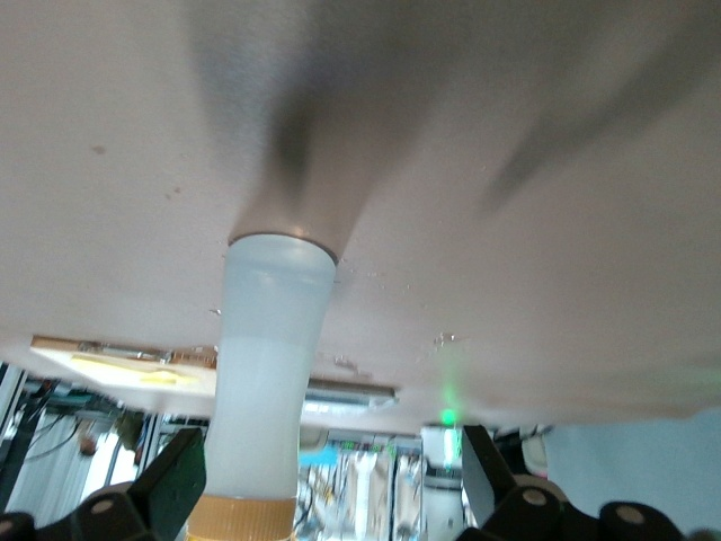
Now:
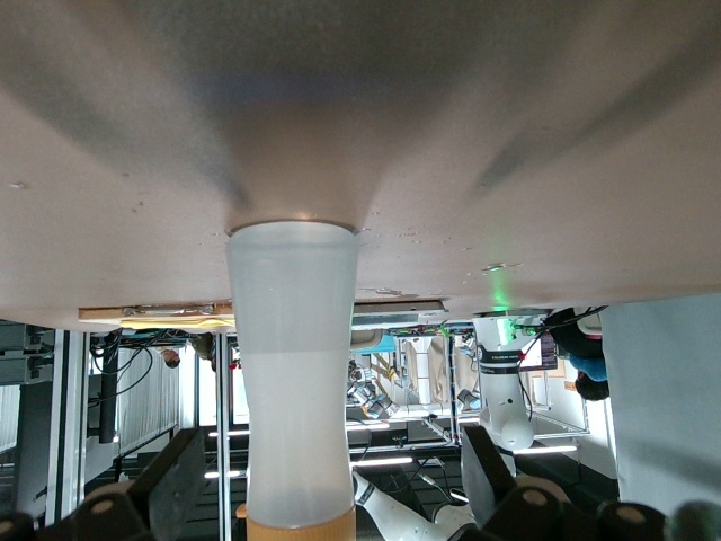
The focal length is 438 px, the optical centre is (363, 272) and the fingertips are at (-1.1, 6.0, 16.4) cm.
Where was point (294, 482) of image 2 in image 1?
[249, 460]
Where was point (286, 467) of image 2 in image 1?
[244, 445]
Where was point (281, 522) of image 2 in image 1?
[229, 493]
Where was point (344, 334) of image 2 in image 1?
[309, 347]
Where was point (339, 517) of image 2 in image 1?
[282, 501]
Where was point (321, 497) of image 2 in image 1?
[271, 477]
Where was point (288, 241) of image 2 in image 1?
[281, 257]
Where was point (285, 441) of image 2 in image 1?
[247, 419]
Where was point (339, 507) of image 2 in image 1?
[284, 491]
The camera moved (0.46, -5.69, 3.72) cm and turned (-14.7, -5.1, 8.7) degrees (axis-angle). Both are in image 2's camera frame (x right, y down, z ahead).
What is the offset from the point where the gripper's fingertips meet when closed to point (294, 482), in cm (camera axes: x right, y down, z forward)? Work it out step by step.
Same point in image 1: (249, 460)
Lens distortion: small
Corrected for the turn = (249, 460) rotated by (14.7, 5.1, -8.7) degrees = (315, 347)
Parallax in y = 347 - 482 = -135 px
Pixels from centre = 347 - 272 = 75 px
Depth = (focal length · move down - pixels from centre · move ahead) / parallax = (438 · (-5.69) - 75 · 3.72) / (-135) = (-2492.22 - 279) / (-135) = -2771.22 / (-135) = 20.5 cm
Right of the camera ≈ -3.2 cm
Down from the camera ≈ 10.0 cm
Offset = (right, down, depth) - fingertips = (-3.2, 10.0, 20.5) - (-1.1, 6.0, 16.4) = (-2.1, 4.0, 4.1) cm
Would closing now pinch that exact spot? no
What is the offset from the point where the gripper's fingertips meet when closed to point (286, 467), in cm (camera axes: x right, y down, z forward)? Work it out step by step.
Same point in image 1: (244, 445)
Lens distortion: small
Corrected for the turn = (244, 445) rotated by (14.7, 5.1, -8.7) degrees = (308, 335)
Parallax in y = 335 - 467 = -132 px
Pixels from centre = 335 - 272 = 63 px
Depth = (focal length · move down - pixels from centre · move ahead) / parallax = (438 · (-5.69) - 63 · 3.72) / (-132) = (-2492.22 - 234.36) / (-132) = -2726.58 / (-132) = 20.7 cm
Right of the camera = (x - centre x) · depth / focal length = (286 - 363) · 20.7 / 438 = -3.6 cm
Down from the camera = (y - centre y) · depth / focal length = (467 - 272) · 20.7 / 438 = 9.2 cm
Offset = (right, down, depth) - fingertips = (-3.6, 9.2, 20.7) - (-1.1, 6.0, 16.4) = (-2.5, 3.2, 4.3) cm
Would closing now pinch that exact spot? no
